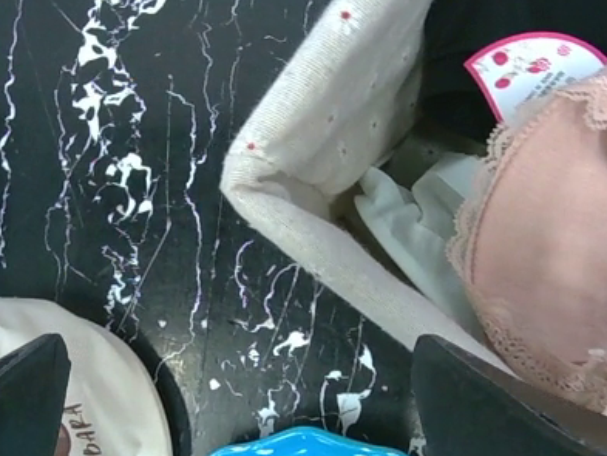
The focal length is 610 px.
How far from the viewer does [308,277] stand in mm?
355

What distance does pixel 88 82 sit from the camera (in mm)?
391

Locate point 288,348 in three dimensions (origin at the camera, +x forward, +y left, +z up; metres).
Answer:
(0.351, 0.009, -0.071)

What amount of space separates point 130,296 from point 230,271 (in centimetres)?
6.6

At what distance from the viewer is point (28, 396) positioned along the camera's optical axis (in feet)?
0.38

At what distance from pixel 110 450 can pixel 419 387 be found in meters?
0.22

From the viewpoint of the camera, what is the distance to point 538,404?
0.10 meters

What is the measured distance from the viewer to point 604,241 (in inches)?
8.63

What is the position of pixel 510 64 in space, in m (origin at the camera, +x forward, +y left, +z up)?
(0.234, -0.075, 0.060)

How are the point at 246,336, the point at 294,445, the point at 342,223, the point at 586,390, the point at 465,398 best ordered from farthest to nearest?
the point at 246,336 > the point at 294,445 > the point at 342,223 > the point at 586,390 > the point at 465,398

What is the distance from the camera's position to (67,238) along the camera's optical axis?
37.8 centimetres

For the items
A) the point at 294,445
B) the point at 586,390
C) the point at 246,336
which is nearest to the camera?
the point at 586,390

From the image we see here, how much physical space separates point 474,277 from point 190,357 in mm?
203

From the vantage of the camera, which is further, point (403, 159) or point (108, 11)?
point (108, 11)

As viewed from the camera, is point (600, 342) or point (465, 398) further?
point (600, 342)

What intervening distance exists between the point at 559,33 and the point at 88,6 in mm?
298

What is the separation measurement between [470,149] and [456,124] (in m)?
0.02

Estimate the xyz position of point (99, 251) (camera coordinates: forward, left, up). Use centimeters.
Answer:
(37.4, 13.0, -1.5)

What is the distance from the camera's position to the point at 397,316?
171 millimetres

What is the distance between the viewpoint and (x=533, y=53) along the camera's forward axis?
9.13 inches

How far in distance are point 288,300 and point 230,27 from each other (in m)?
0.17

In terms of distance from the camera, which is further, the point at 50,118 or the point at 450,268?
the point at 50,118

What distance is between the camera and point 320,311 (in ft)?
1.15
